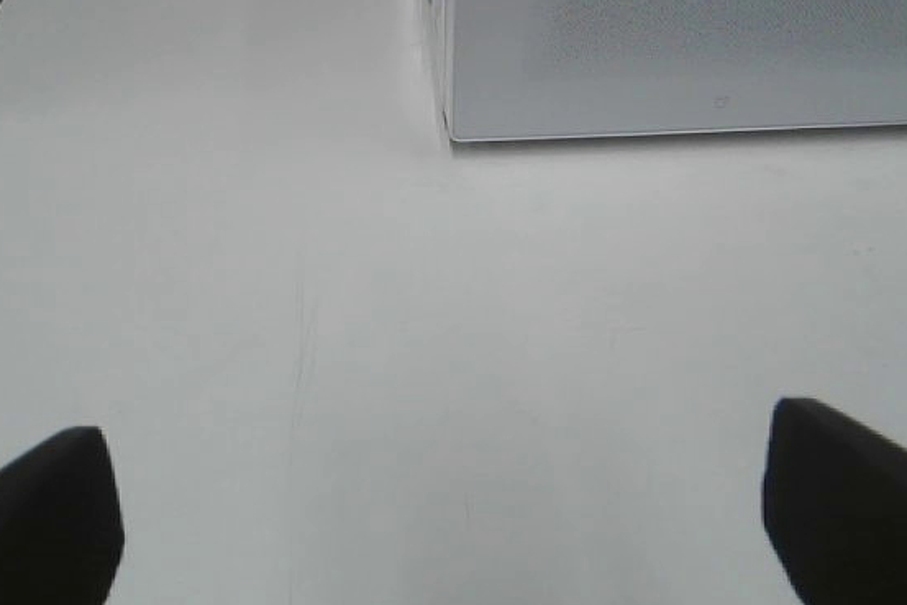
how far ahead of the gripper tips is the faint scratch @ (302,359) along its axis 30.5 centimetres.
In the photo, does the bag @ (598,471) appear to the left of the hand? I don't see the bag anywhere in the frame.
